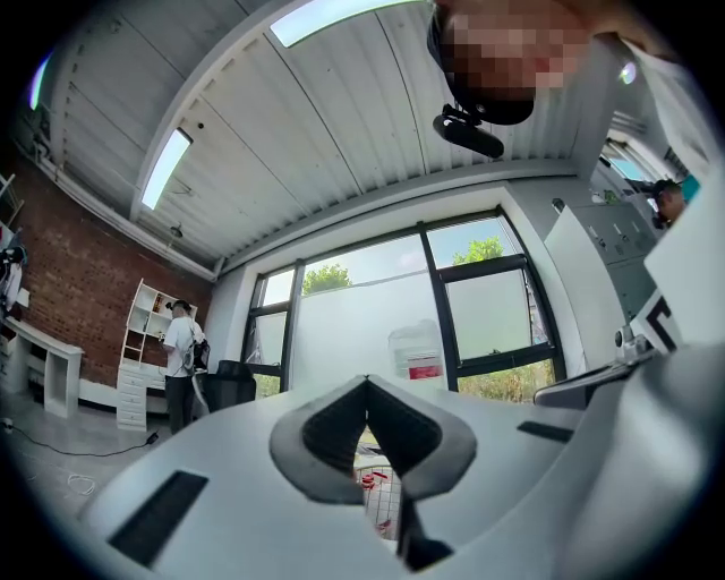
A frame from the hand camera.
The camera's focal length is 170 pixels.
how far is the point at (x=368, y=316) from the point at (x=274, y=240) in real life
(A) 1.04 m
(B) 1.64 m
Answer: (B) 1.64 m
From the camera's point of view, is the point at (x=368, y=316) more than 0.9 m away?
(A) No
(B) Yes
Answer: (B) Yes
Measured from the camera, is the point at (x=359, y=139) farther than the point at (x=274, y=240)?
(A) Yes
(B) No
Answer: (B) No
From the viewpoint of this shot, is the point at (x=504, y=289) under 1 m away?
(A) No
(B) Yes
Answer: (A) No
